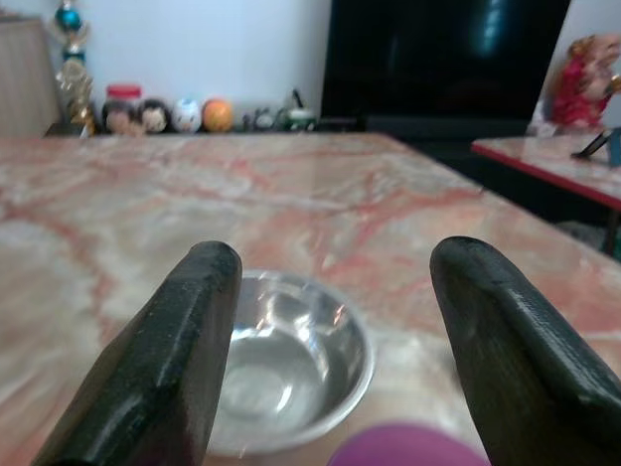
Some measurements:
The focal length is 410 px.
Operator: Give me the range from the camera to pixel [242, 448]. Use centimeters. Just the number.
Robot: 18.5
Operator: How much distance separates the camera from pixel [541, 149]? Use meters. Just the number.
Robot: 0.942
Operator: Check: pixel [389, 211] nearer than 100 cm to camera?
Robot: Yes
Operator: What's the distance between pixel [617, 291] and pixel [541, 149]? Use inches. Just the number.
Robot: 24.7
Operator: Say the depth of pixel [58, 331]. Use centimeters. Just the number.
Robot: 30.0
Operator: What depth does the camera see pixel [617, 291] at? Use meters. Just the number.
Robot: 0.417
